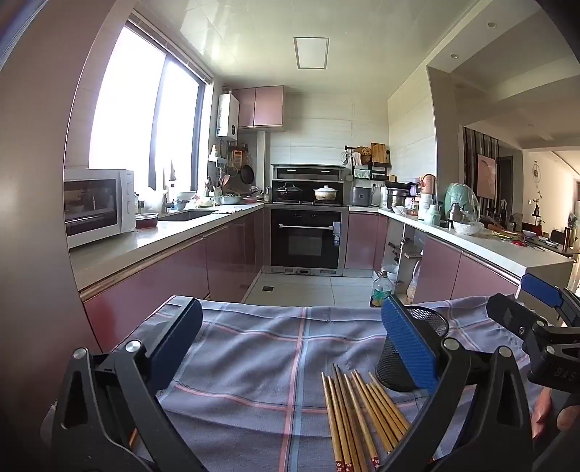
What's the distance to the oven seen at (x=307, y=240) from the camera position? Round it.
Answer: 239 centimetres.
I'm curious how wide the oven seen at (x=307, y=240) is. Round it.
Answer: 82 centimetres.
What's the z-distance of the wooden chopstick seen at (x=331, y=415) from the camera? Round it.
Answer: 19 centimetres.
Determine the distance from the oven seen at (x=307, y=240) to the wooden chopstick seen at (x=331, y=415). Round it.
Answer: 220 centimetres.
